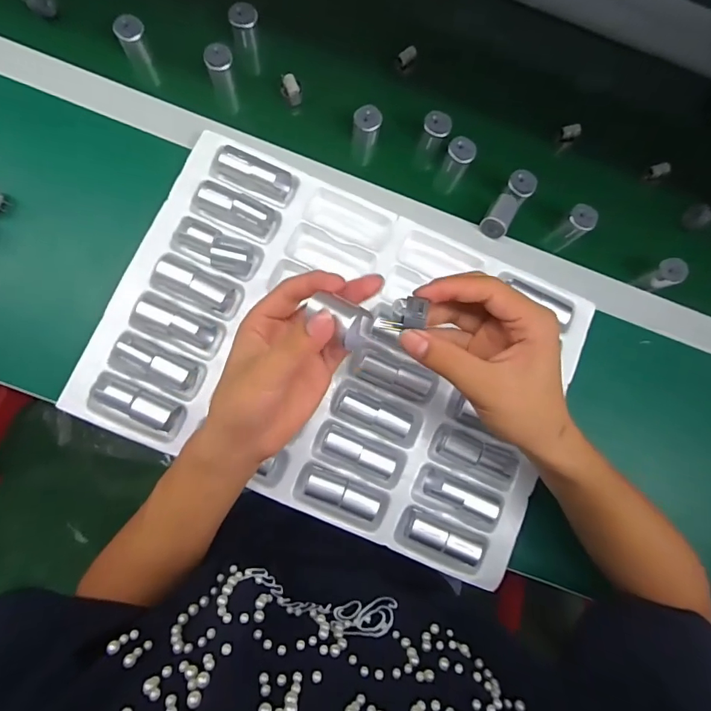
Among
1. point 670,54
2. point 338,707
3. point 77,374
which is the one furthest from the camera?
point 670,54

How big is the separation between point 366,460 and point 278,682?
19.4 cm

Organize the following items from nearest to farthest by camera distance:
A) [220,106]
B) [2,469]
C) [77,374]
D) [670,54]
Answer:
[77,374] → [220,106] → [670,54] → [2,469]

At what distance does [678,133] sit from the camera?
83.3cm

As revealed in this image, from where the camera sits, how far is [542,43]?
870 millimetres

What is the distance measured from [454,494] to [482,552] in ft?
0.209

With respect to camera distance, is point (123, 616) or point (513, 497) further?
point (513, 497)

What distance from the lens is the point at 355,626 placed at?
373 millimetres

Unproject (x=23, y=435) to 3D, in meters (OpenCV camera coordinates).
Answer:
(-0.760, 0.182, 1.029)

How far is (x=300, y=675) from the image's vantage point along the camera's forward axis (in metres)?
0.280

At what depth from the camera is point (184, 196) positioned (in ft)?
1.520

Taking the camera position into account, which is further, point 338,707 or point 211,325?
point 211,325

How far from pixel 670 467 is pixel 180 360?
564mm

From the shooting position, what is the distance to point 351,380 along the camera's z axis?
456 mm

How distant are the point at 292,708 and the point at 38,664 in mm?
157

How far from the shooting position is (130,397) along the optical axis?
42.0cm

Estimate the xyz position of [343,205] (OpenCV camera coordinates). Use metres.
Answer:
(-0.013, -0.162, 0.484)

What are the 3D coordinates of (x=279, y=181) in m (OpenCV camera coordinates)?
(-0.081, -0.187, 0.481)

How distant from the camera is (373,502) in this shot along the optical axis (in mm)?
428

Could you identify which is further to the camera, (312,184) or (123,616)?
(312,184)

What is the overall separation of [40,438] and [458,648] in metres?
1.070

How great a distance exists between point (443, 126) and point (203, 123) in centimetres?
25.8

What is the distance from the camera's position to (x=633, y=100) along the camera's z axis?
856 mm
